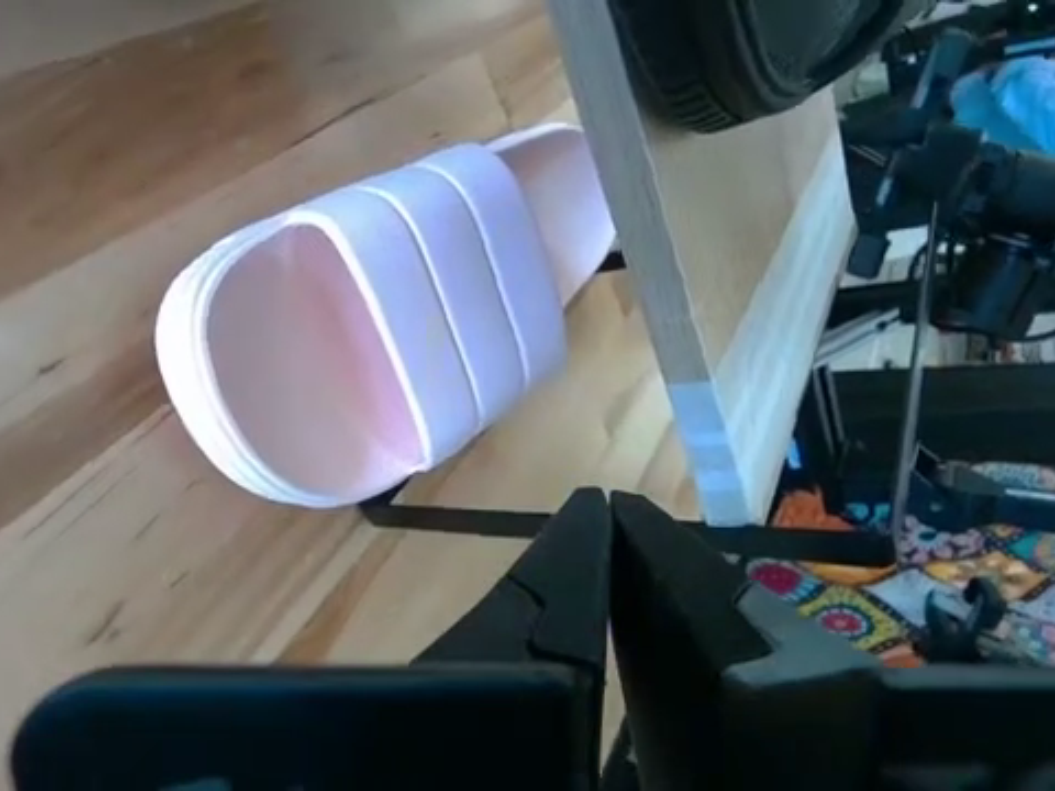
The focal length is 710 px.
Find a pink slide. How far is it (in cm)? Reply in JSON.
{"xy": [484, 229], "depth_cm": 23.4}
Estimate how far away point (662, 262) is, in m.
0.147
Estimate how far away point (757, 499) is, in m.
0.181
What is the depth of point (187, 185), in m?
0.210
